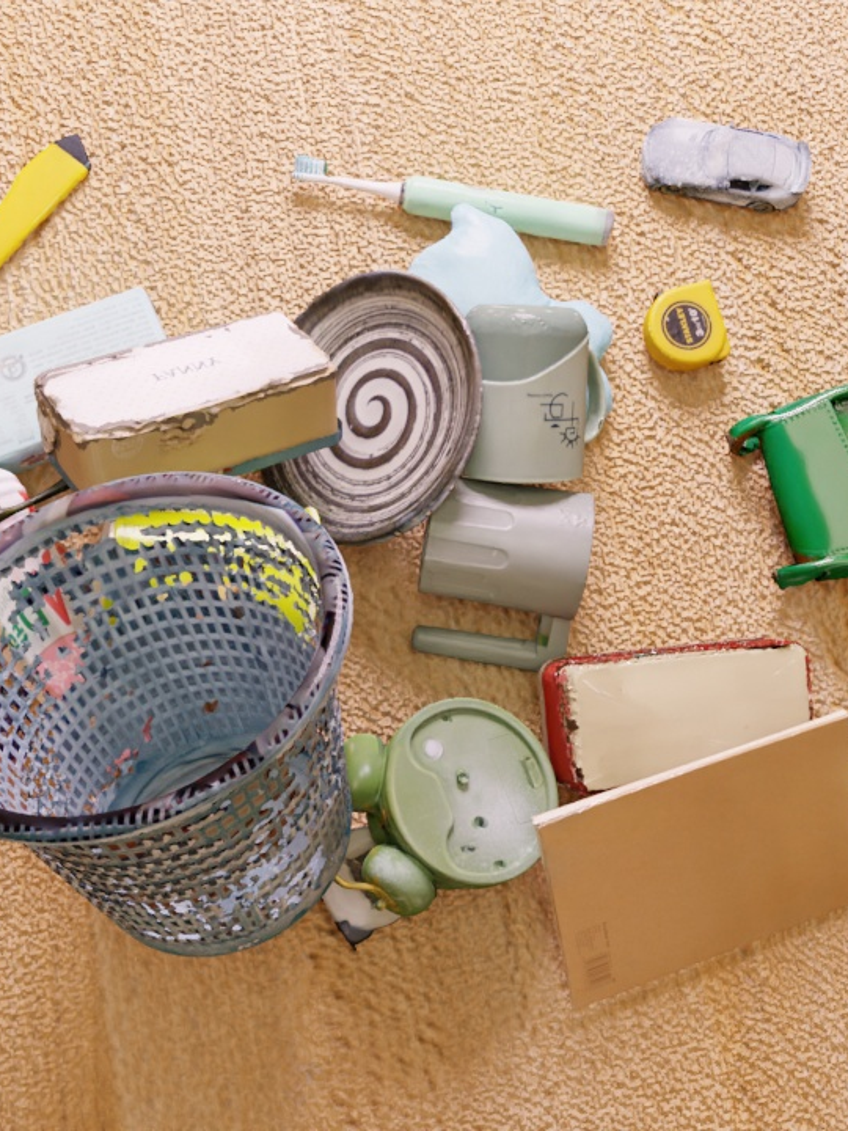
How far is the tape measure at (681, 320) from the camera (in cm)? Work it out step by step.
Edge pixels: (671, 288), (696, 369)
Physical size ≈ 5.9 cm
Size in pixels = √((696 − 671)² + (369 − 288)²) = 85 px
Focal length ≈ 1440 px
Depth = focal length × physical size / size in pixels = 1440 × 5.9 / 85 = 100.0 cm
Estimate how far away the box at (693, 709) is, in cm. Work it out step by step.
Edge pixels: (545, 730), (811, 700)
Physical size ≈ 17.0 cm
Size in pixels = √((811 − 545)² + (730 − 700)²) = 268 px
Depth = focal length × physical size / size in pixels = 1440 × 17.0 / 268 = 91.3 cm
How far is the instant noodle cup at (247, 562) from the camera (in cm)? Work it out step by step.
Edge pixels: (110, 523), (318, 607)
Physical size ≈ 13.5 cm
Size in pixels = √((318 − 110)² + (607 − 523)²) = 224 px
Depth = focal length × physical size / size in pixels = 1440 × 13.5 / 224 = 86.8 cm
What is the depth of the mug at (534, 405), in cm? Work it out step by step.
Edge pixels: (526, 305), (526, 484)
Physical size ≈ 11.5 cm
Size in pixels = 484 − 305 = 179 px
Depth = focal length × physical size / size in pixels = 1440 × 11.5 / 179 = 92.5 cm
